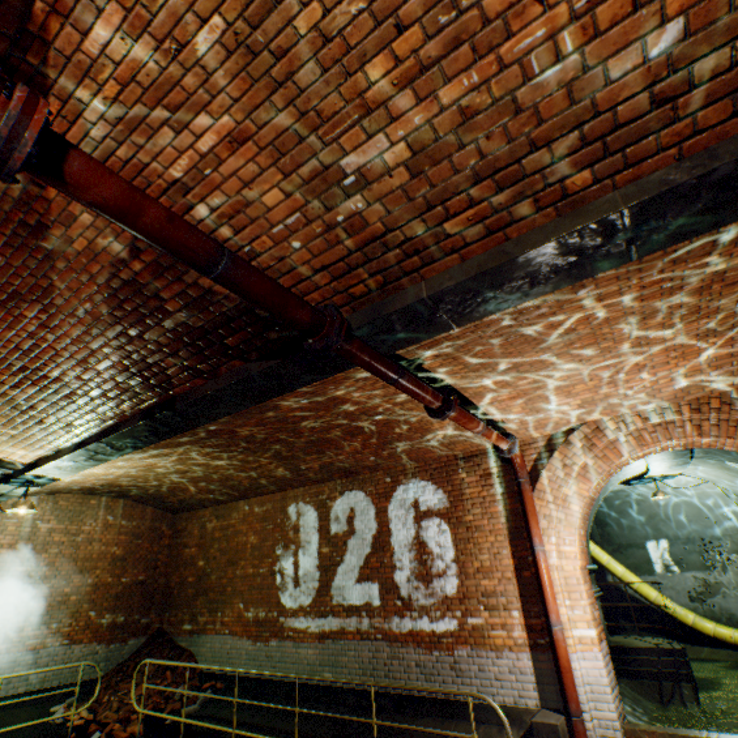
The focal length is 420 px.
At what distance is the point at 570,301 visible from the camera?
3.80 metres

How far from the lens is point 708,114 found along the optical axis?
2186mm

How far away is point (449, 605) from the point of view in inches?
270

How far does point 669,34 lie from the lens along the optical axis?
195cm

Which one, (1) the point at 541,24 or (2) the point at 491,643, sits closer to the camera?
(1) the point at 541,24

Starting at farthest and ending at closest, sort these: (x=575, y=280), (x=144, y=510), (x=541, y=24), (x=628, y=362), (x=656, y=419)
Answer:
(x=144, y=510), (x=656, y=419), (x=628, y=362), (x=575, y=280), (x=541, y=24)

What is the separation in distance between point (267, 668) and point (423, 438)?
6.01 metres

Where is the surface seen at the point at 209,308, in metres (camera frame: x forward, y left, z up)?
(3.49, 1.34, 0.50)

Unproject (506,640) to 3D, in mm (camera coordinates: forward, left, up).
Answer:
(6245, -2066, -4117)

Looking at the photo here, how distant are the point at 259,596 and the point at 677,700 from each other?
846 centimetres

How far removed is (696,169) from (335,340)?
2296 millimetres

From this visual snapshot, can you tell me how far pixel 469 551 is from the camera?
275 inches

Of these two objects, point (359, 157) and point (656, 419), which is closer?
point (359, 157)

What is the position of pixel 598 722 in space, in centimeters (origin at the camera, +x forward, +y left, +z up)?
(539, -299, -463)

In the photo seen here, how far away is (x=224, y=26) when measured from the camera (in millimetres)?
1926

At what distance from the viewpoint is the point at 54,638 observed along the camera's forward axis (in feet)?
29.1

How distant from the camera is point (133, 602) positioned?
10398mm

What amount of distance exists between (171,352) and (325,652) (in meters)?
6.88

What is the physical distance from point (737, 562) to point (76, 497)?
17692 millimetres

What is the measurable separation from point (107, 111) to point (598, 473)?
7030 mm

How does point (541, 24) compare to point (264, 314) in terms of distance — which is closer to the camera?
point (541, 24)

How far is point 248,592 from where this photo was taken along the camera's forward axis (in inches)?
371

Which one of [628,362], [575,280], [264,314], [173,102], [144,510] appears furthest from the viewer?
[144,510]
